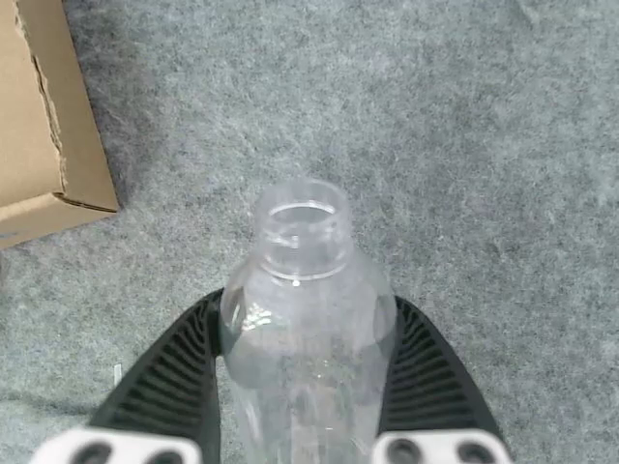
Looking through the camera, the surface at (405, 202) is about twenty-one centimetres away.
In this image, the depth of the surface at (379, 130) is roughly twenty-two centimetres.
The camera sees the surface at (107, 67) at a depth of twenty-two centimetres.
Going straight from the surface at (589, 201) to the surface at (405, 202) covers nine centimetres.
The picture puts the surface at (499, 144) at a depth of twenty-two centimetres.
